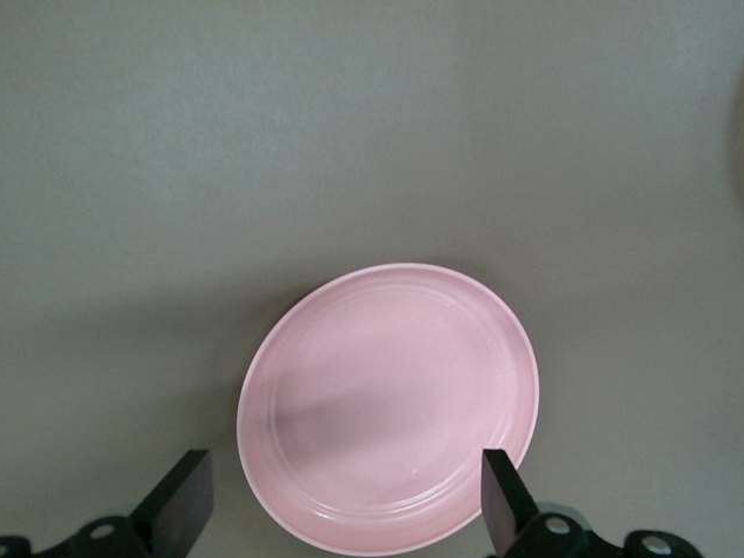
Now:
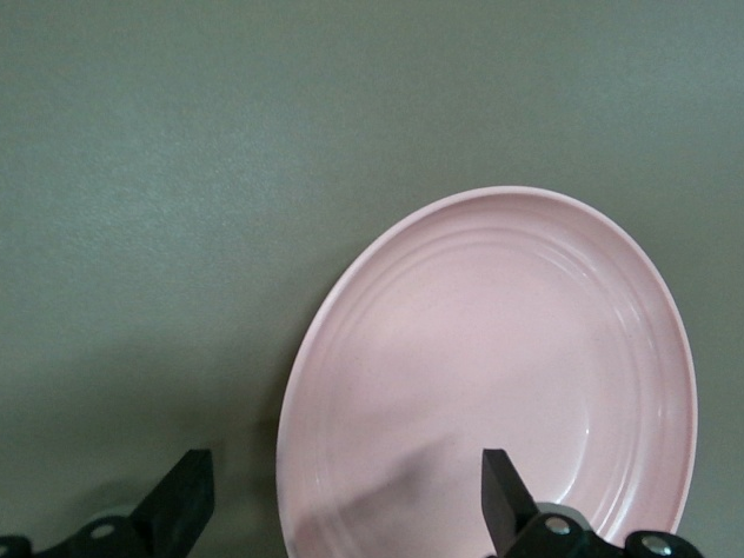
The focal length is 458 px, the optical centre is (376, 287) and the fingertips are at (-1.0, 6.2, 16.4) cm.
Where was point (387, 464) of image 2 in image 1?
[312, 402]
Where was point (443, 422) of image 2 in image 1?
[359, 382]
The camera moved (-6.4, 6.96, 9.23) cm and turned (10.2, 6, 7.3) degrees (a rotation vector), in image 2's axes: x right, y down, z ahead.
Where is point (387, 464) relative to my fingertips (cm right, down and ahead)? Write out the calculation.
Match in image 1: (312, 402)
Lens distortion: small
Without the rotation = (312, 402) rotated by (-10.2, -6, -7.3) degrees = (278, 508)
Parallax in x = 278 − 387 = -109 px
Pixels from centre = 278 − 376 = -98 px
Depth = (focal length × move right − pixels from centre × move ahead) ÷ parallax = (458 × (-6.4) − (-98) × 9.23) ÷ (-109) = (-2931.2 − (-904.54)) ÷ (-109) = -2026.66 ÷ (-109) = 18.6 cm
Right of the camera = (x − centre x) × depth ÷ focal length = (387 − 376) × 18.6 ÷ 458 = 0.4 cm
Down from the camera = (y − centre y) × depth ÷ focal length = (464 − 287) × 18.6 ÷ 458 = 7.2 cm
Offset = (right, down, depth) − fingertips = (0.4, 7.2, 18.6) − (-1.0, 6.2, 16.4) = (1.4, 1.0, 2.2) cm
Would the fingertips close on that exact spot? no
